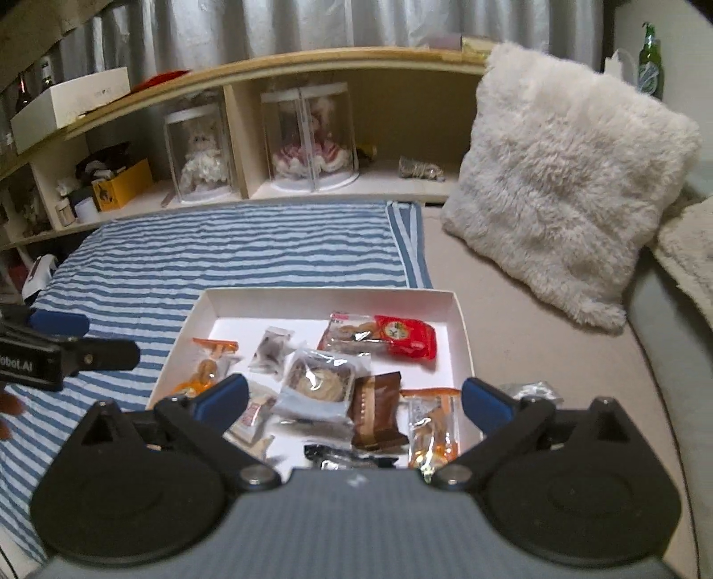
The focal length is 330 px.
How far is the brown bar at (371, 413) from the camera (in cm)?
31.6
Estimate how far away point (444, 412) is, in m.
0.295
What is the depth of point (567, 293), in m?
0.401
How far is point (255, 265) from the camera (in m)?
0.501
